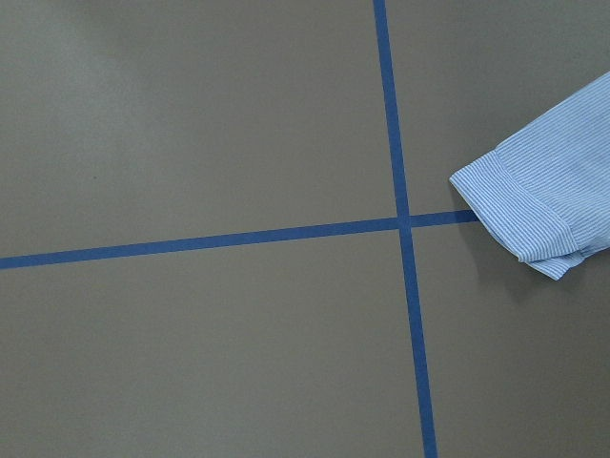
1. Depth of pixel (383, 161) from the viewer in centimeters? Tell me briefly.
36.9cm or so.
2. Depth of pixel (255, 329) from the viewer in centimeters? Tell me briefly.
36.7cm or so.
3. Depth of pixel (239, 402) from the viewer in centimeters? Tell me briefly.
36.4cm or so.
